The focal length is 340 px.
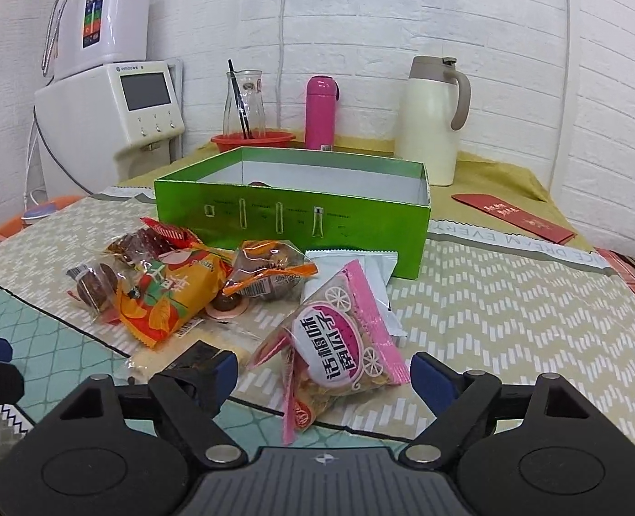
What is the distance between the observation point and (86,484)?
1.46 inches

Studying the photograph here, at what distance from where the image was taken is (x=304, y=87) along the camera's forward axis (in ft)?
2.416

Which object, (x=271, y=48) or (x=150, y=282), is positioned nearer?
(x=150, y=282)

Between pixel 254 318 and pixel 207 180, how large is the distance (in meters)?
0.259

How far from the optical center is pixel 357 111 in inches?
28.67

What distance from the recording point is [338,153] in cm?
47.0

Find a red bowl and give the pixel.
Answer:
(254, 141)

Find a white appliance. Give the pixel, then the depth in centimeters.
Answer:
[110,116], 63.5 centimeters

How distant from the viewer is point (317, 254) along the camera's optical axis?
0.922 ft

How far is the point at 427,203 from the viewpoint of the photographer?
0.915 ft

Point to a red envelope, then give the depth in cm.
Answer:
(514, 217), 48.3 cm

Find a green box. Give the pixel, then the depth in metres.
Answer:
(293, 217), 0.302 metres

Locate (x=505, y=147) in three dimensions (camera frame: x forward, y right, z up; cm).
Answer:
(65.6, 42.2, 25.4)

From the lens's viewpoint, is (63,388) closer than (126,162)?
Yes

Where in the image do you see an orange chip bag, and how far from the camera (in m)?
[165,303], 0.209 m

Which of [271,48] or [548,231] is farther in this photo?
[271,48]

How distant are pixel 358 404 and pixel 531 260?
29.5 centimetres

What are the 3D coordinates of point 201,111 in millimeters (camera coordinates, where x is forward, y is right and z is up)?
(830, -316, 399)

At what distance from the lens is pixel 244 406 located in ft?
0.564

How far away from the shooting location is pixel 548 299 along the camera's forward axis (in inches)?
10.64

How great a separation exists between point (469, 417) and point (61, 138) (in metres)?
1.047

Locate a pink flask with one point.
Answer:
(321,112)

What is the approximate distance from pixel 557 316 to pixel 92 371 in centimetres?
37.0
